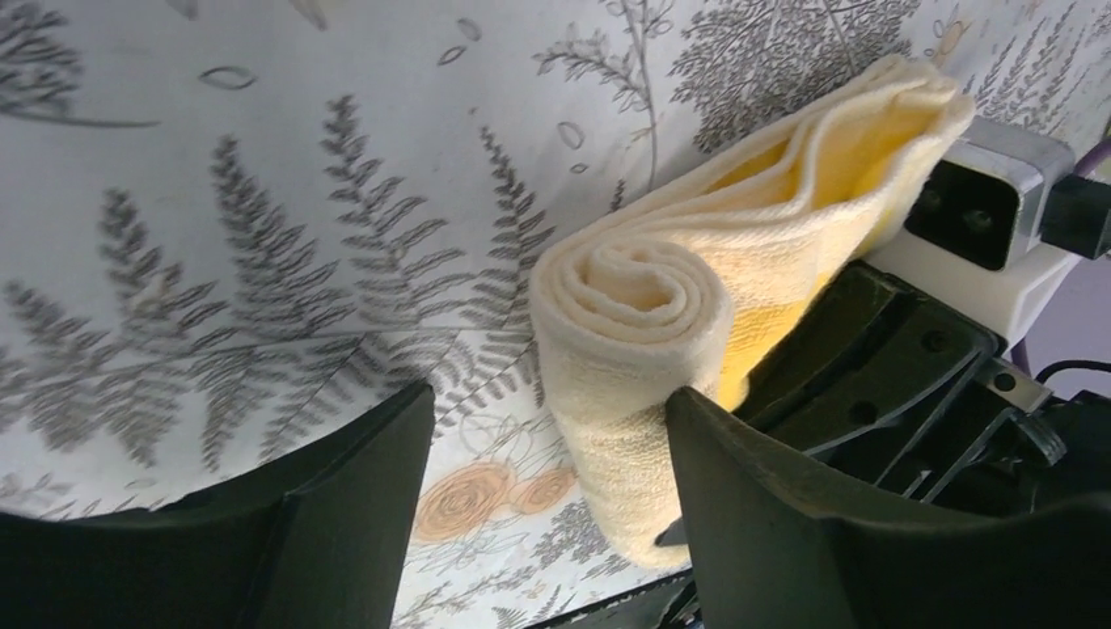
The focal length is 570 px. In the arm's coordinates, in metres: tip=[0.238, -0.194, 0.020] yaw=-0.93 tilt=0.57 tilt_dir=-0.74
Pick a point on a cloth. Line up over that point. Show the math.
Cloth: pixel (672, 291)
Spot straight below the gripper: (548, 394)
Error right in the picture ~ 0.029 m
Error up in the picture ~ 0.029 m
Picture right, in the arm's axes = (cos(yaw), sin(yaw)) = (cos(-0.93), sin(-0.93)) = (0.598, -0.802)
Picture up, in the arm's axes = (-sin(yaw), cos(yaw)) = (0.802, 0.598)
Move = error right * picture right + error up * picture up = 0.029 * (0.598, -0.802) + 0.029 * (0.802, 0.598) = (0.041, -0.006) m
New position = tip + move = (0.238, -0.194) + (0.041, -0.006) = (0.279, -0.200) m
Length of the move = sqrt(0.041**2 + (-0.006)**2) = 0.041 m
Lined up before moving (within 0.02 m)? 0.041 >= 0.02, so no
